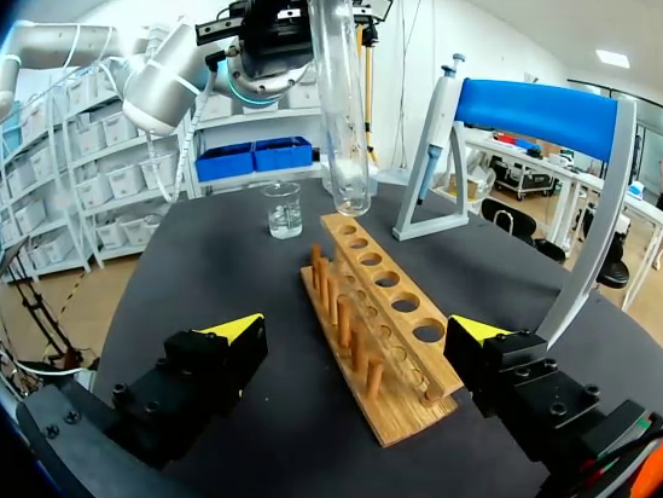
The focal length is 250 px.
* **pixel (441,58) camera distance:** 2.09 m
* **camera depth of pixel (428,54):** 2.04 m
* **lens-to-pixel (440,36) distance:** 1.94 m
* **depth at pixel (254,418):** 0.18 m
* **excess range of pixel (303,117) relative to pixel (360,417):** 1.92 m
